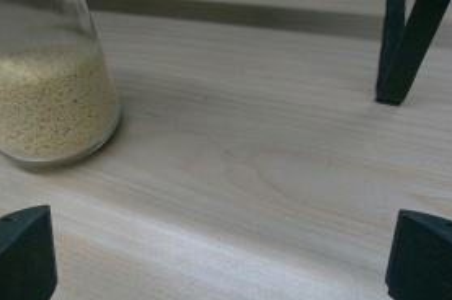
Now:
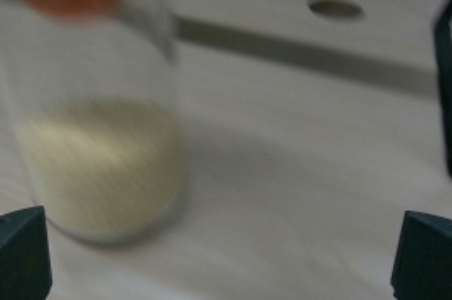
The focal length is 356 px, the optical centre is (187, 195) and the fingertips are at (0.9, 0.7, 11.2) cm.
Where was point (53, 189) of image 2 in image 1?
out of view
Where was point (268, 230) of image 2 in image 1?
[196, 153]
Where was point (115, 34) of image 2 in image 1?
out of view
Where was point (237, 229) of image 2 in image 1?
[168, 153]
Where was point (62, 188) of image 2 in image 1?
[3, 117]
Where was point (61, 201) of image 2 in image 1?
[2, 128]
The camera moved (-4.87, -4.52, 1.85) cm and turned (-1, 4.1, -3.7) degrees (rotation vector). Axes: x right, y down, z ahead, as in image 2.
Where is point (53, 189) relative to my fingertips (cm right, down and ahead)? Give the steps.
In image 1: out of view, so can't triangulate
Depth by eye ≈ 15.1 cm
Right of the camera = (x - centre x) * depth / focal length = (53 - 187) * 15.1 / 356 = -5.7 cm
Down from the camera = (y - centre y) * depth / focal length = (189 - 195) * 15.1 / 356 = -0.3 cm
Offset = (right, down, depth) - fingertips = (-5.7, -0.3, 15.1) - (0.9, 0.7, 11.2) = (-6.6, -1.0, 3.9) cm
Would closing now pinch that exact spot? no
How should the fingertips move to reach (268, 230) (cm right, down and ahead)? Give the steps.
In image 1: (196, 153)
Lens distortion: small
With the camera's turn undone = (196, 153) rotated by (1, -4.1, 3.7) degrees = (173, 147)
Shift in x = 173 - 268 = -95 px
Pixels from centre = 173 - 187 = -14 px
Depth = (focal length * move right - pixels from centre * move ahead) / shift = (356 * (-4.87) - (-14) * 1.85) / (-95) = (-1733.72 - (-25.9)) / (-95) = -1707.82 / (-95) = 18.0 cm
Right of the camera = (x - centre x) * depth / focal length = (268 - 187) * 18.0 / 356 = 4.1 cm
Down from the camera = (y - centre y) * depth / focal length = (230 - 195) * 18.0 / 356 = 1.8 cm
Offset = (right, down, depth) - fingertips = (4.1, 1.8, 18.0) - (0.9, 0.7, 11.2) = (3.2, 1.1, 6.8) cm
Would closing now pinch that exact spot? no
